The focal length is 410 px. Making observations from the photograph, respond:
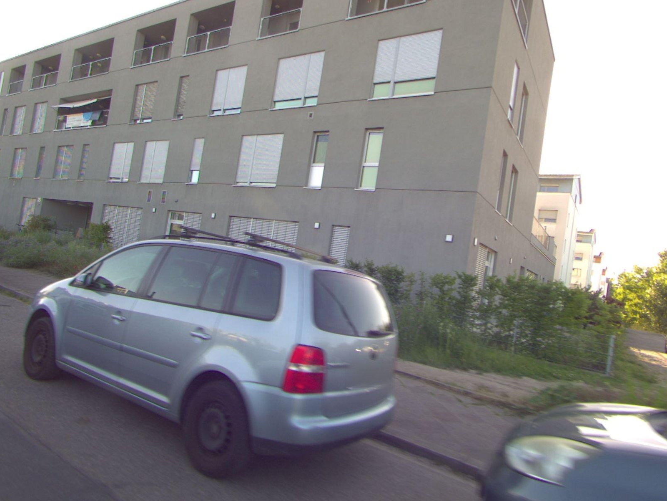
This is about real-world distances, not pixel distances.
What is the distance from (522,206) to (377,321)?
1936 cm

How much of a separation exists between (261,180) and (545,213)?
34.6 metres

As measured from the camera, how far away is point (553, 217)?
138 ft

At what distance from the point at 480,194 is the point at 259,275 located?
500 inches

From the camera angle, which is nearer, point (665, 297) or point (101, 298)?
point (101, 298)

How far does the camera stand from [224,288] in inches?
122

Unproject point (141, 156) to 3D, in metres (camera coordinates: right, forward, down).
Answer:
(-11.58, 25.93, -5.46)

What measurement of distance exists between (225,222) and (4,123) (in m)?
32.0

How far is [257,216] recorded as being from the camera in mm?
19830

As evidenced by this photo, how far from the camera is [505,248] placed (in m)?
18.2

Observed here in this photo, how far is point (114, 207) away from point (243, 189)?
11.6 meters

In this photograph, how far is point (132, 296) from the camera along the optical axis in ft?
12.4

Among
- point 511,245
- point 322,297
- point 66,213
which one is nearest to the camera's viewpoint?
point 322,297

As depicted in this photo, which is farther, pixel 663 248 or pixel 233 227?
pixel 663 248

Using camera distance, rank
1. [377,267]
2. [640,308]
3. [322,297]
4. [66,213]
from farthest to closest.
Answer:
[640,308] > [66,213] > [377,267] > [322,297]

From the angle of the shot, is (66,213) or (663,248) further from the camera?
(663,248)

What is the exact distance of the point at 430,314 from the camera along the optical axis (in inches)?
340

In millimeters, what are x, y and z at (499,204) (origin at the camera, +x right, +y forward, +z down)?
(6997, 16955, -1858)

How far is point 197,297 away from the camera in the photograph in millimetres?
3362

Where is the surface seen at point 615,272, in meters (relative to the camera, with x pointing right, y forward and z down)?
(30.13, 41.93, 2.22)

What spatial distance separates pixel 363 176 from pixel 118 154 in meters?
18.7

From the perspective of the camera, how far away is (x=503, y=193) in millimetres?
16951

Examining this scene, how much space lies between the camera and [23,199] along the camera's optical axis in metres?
34.9
